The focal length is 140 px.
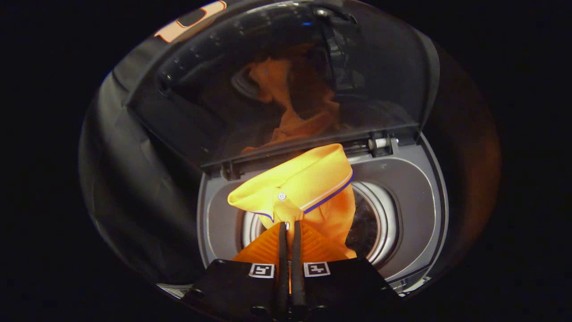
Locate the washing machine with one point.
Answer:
(415, 210)

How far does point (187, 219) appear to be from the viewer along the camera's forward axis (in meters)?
0.48

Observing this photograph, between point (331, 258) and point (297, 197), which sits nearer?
point (331, 258)

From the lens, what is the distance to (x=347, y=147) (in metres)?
0.19

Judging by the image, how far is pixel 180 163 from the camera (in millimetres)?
573

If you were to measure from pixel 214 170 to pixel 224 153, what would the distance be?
0.163 ft

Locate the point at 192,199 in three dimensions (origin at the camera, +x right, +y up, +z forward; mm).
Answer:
(-489, -205, 581)

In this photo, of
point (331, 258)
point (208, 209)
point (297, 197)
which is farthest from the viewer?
point (208, 209)

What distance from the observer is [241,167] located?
234 millimetres

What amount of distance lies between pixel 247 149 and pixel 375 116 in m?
0.19

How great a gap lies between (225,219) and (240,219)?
37 millimetres

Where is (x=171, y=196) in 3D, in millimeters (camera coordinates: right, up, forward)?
(-519, -165, 449)

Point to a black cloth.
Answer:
(129, 179)

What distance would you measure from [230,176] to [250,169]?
0.04 metres

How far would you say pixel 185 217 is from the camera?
48.1 centimetres

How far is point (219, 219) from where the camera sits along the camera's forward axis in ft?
0.70

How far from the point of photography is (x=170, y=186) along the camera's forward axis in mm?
458

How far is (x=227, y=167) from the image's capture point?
0.757 ft
